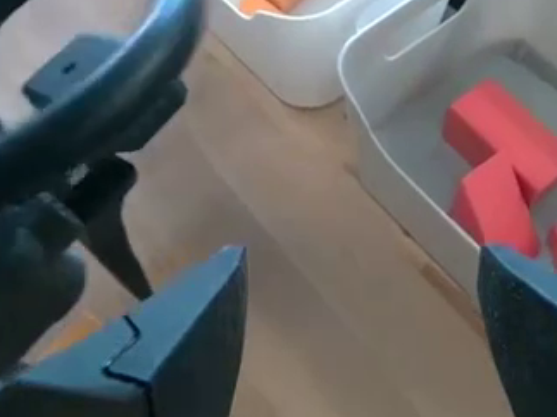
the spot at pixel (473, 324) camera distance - 26.8cm.
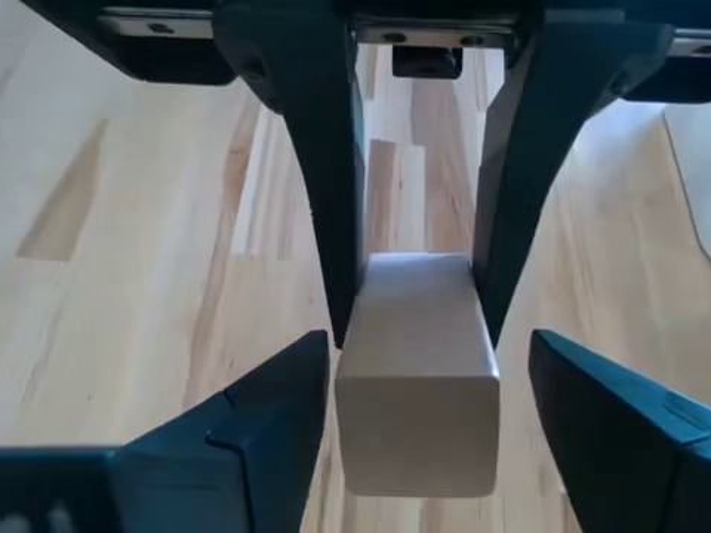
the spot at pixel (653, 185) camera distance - 40.3cm.
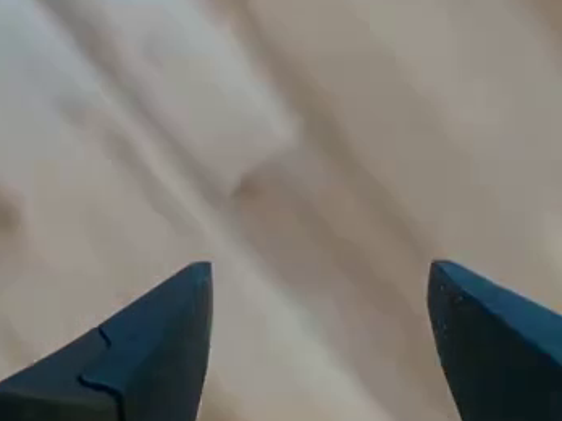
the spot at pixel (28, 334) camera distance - 20.0cm.
